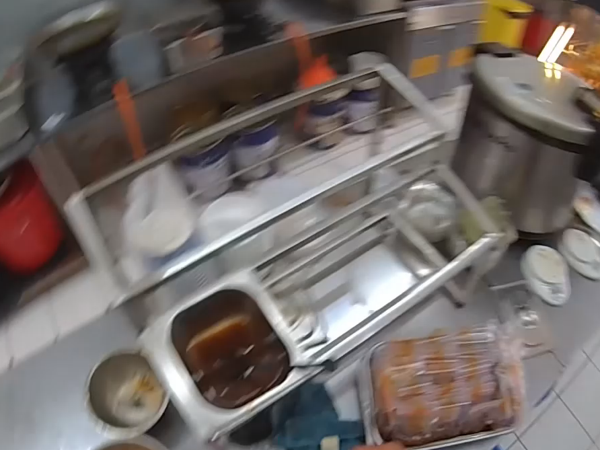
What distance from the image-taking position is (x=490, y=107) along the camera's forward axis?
33.59 inches

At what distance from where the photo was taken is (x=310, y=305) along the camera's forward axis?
850mm

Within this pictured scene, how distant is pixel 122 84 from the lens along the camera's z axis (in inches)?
58.04

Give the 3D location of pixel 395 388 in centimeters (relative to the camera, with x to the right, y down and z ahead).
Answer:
(16.0, 26.3, 62.6)

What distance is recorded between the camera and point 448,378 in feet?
2.168

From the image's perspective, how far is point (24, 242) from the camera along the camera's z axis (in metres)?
1.630

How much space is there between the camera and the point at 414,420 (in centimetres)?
60.3

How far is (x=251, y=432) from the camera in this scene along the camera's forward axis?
0.619 m

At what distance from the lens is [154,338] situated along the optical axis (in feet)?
1.672

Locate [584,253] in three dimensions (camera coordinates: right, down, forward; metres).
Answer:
(0.747, 0.048, 0.893)

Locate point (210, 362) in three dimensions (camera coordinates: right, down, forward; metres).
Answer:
(-0.134, 0.206, 0.586)

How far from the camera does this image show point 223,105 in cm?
206.4
